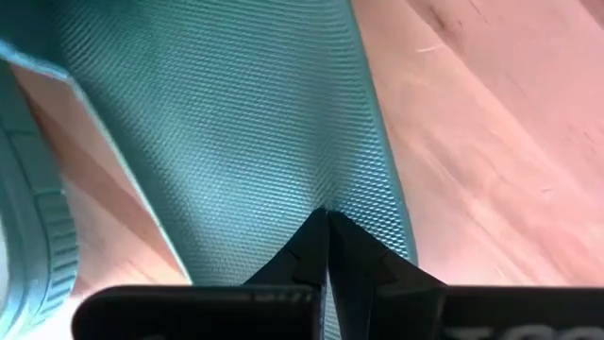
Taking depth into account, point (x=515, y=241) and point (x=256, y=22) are 5 inches apart.
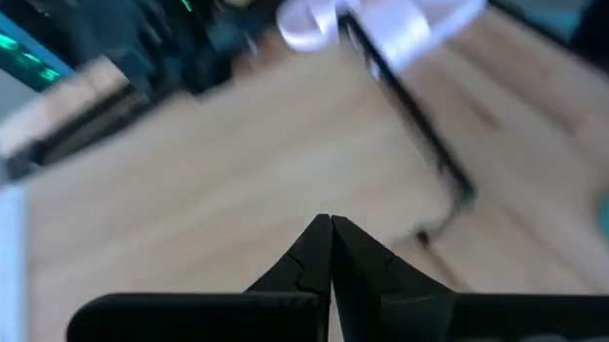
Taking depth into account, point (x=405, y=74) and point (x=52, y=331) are 20 inches apart.
